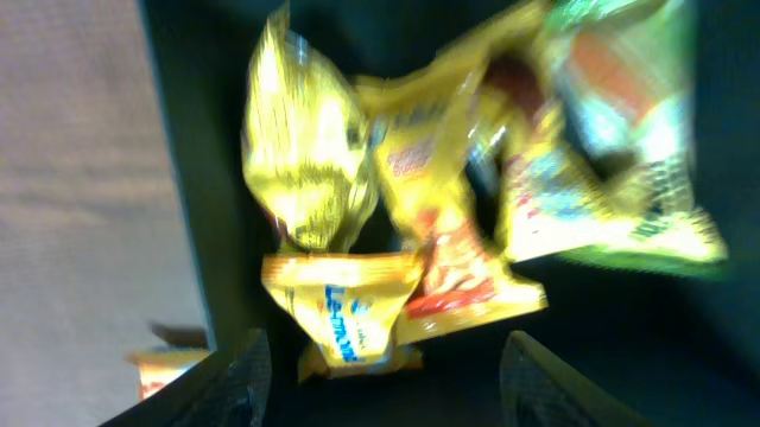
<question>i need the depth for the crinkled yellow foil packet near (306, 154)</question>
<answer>16.9 centimeters</answer>
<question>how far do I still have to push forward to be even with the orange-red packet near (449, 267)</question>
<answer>6.0 centimeters</answer>
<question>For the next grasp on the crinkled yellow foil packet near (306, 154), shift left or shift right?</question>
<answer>Left</answer>
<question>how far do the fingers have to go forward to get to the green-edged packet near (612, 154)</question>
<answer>9.6 centimeters</answer>
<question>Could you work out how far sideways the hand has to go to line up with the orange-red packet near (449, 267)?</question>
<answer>2.7 centimeters right</answer>
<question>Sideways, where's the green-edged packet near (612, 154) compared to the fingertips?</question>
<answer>10.3 centimeters right</answer>
